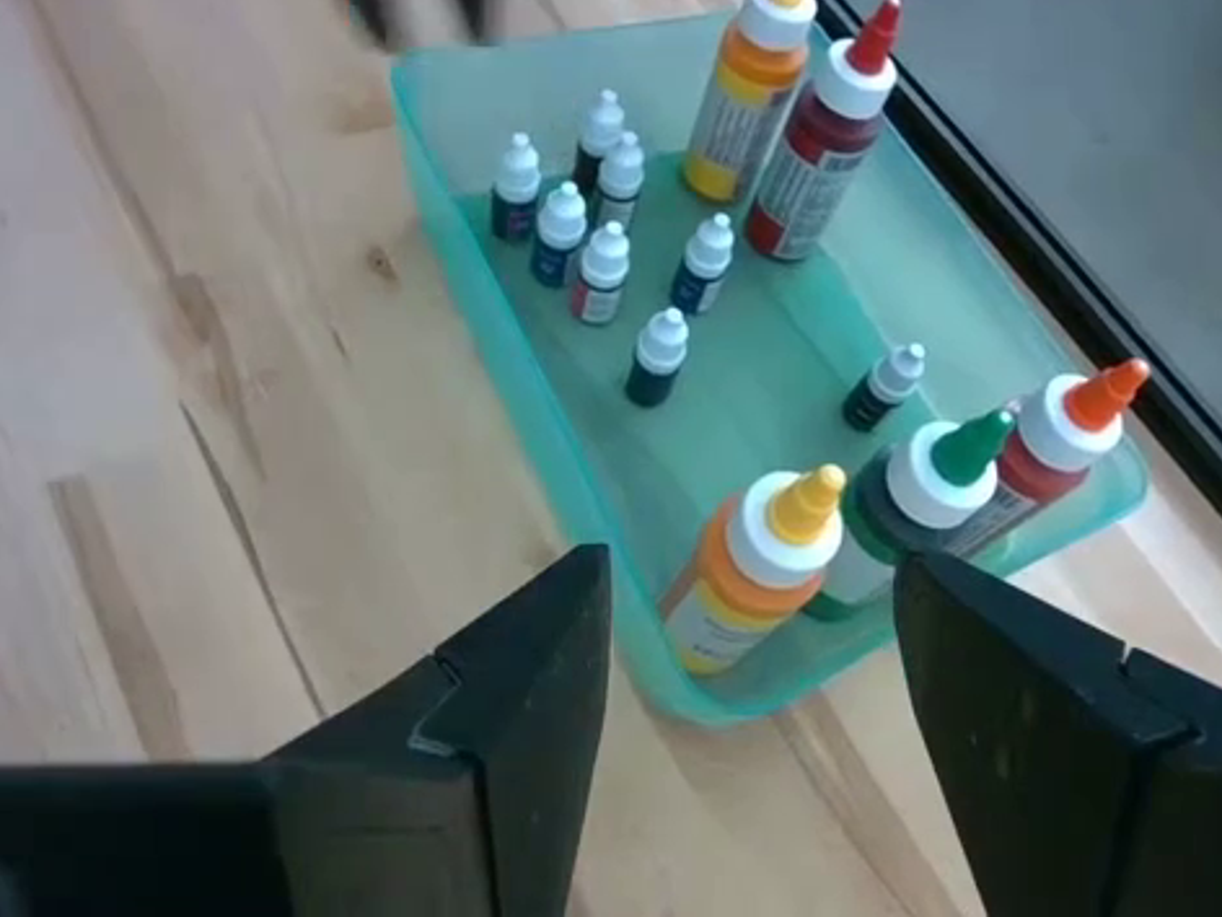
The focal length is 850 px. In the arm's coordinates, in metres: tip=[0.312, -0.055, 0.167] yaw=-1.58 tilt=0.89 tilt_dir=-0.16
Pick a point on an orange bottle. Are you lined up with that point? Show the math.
Orange bottle: pixel (762, 45)
Where the gripper would land if it went straight down: (622, 789)
Offset right in the picture: about 0.030 m
Offset up in the picture: about 0.251 m
Picture right, in the arm's axes = (cos(yaw), sin(yaw)) = (cos(-1.58), sin(-1.58)) = (-0.009, -1.000)
Picture up, in the arm's axes = (-sin(yaw), cos(yaw)) = (1.000, -0.009)
Move = offset right * picture right + offset up * picture up = 0.030 * (-0.009, -1.000) + 0.251 * (1.000, -0.009) = (0.251, -0.032) m
Goal = tip + move = (0.312, -0.055) + (0.251, -0.032) = (0.563, -0.087) m
Length of the move = sqrt(0.251^2 + (-0.032)^2) = 0.253 m
Lined up (within 0.02 m)? 0.253 >= 0.02, so no
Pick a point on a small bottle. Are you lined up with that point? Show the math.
Small bottle: pixel (752, 578)
Where the gripper would land if it went straight down: (622, 789)
Offset right in the picture: about 0.020 m
Offset up in the picture: about 0.038 m
Picture right, in the arm's axes = (cos(yaw), sin(yaw)) = (cos(-1.58), sin(-1.58)) = (-0.009, -1.000)
Picture up, in the arm's axes = (-sin(yaw), cos(yaw)) = (1.000, -0.009)
Move = offset right * picture right + offset up * picture up = 0.020 * (-0.009, -1.000) + 0.038 * (1.000, -0.009) = (0.038, -0.020) m
Goal = tip + move = (0.312, -0.055) + (0.038, -0.020) = (0.350, -0.075) m
Length of the move = sqrt(0.038^2 + (-0.020)^2) = 0.043 m
Lined up (within 0.02 m)? 0.043 >= 0.02, so no
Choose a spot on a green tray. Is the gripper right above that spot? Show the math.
Green tray: pixel (899, 283)
Where the gripper would land if it went straight down: (622, 789)
Offset right in the picture: about 0.108 m
Offset up in the picture: about 0.207 m
Picture right, in the arm's axes = (cos(yaw), sin(yaw)) = (cos(-1.58), sin(-1.58)) = (-0.009, -1.000)
Picture up, in the arm's axes = (-sin(yaw), cos(yaw)) = (1.000, -0.009)
Move = offset right * picture right + offset up * picture up = 0.108 * (-0.009, -1.000) + 0.207 * (1.000, -0.009) = (0.206, -0.110) m
Goal = tip + move = (0.312, -0.055) + (0.206, -0.110) = (0.518, -0.165) m
Length of the move = sqrt(0.206^2 + (-0.110)^2) = 0.234 m
Lined up (within 0.02 m)? 0.234 >= 0.02, so no
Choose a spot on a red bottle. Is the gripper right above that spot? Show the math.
Red bottle: pixel (837, 117)
Where the gripper would land if it went straight down: (622, 789)
Offset right in the picture: about 0.059 m
Offset up in the picture: about 0.224 m
Picture right, in the arm's axes = (cos(yaw), sin(yaw)) = (cos(-1.58), sin(-1.58)) = (-0.009, -1.000)
Picture up, in the arm's axes = (-sin(yaw), cos(yaw)) = (1.000, -0.009)
Move = offset right * picture right + offset up * picture up = 0.059 * (-0.009, -1.000) + 0.224 * (1.000, -0.009) = (0.223, -0.061) m
Goal = tip + move = (0.312, -0.055) + (0.223, -0.061) = (0.535, -0.116) m
Length of the move = sqrt(0.223^2 + (-0.061)^2) = 0.231 m
Lined up (within 0.02 m)? 0.231 >= 0.02, so no
